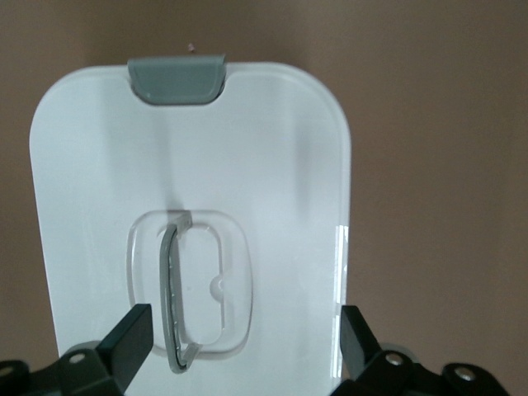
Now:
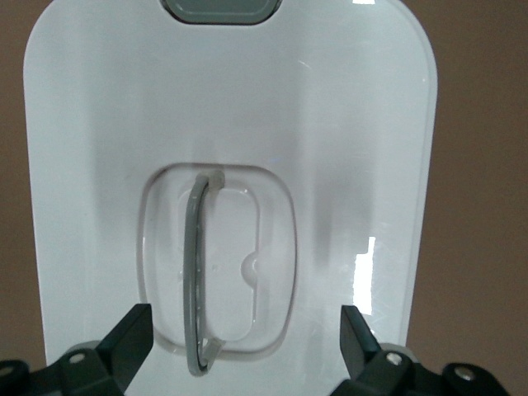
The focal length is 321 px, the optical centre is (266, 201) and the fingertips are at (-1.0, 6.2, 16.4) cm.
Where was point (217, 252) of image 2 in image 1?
[190, 276]
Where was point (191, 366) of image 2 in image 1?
[172, 366]
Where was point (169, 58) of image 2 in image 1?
[142, 132]
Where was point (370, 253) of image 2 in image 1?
[308, 272]
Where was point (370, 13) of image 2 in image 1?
[291, 90]
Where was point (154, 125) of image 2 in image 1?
[134, 183]
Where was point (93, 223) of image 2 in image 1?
[92, 259]
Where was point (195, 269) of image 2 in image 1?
[171, 293]
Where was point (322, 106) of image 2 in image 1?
[262, 163]
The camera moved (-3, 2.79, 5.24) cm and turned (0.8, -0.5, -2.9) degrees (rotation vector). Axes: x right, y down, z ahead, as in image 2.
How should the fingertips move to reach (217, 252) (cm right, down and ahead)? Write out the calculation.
Same point in image 1: (190, 276)
Lens distortion: small
Corrected for the turn = (190, 276) rotated by (-0.8, 0.5, 2.9) degrees = (189, 277)
Shift in x = 189 - 217 = -28 px
Pixels from centre = 189 - 266 = -77 px
Depth = (focal length × move right - pixels from centre × move ahead) / shift = (321 × (-3) - (-77) × 5.24) / (-28) = (-963 - (-403.48)) / (-28) = -559.52 / (-28) = 20.0 cm
Right of the camera = (x - centre x) × depth / focal length = (217 - 266) × 20.0 / 321 = -3.1 cm
Down from the camera = (y - centre y) × depth / focal length = (252 - 201) × 20.0 / 321 = 3.2 cm
Offset = (right, down, depth) - fingertips = (-3.1, 3.2, 20.0) - (-1.0, 6.2, 16.4) = (-2.1, -3.0, 3.6) cm
Between the fingers? no
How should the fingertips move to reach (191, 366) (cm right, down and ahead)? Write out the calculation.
Same point in image 1: (172, 366)
Lens distortion: small
Corrected for the turn = (172, 366) rotated by (-0.8, 0.5, 2.9) degrees = (166, 366)
Shift in x = 166 - 191 = -25 px
Pixels from centre = 166 - 266 = -100 px
Depth = (focal length × move right - pixels from centre × move ahead) / shift = (321 × (-3) - (-100) × 5.24) / (-25) = (-963 - (-524)) / (-25) = -439 / (-25) = 17.6 cm
Right of the camera ≈ -4.1 cm
Down from the camera ≈ 9.2 cm
Offset = (right, down, depth) - fingertips = (-4.1, 9.2, 17.6) - (-1.0, 6.2, 16.4) = (-3.1, 3.0, 1.2) cm
Between the fingers? no
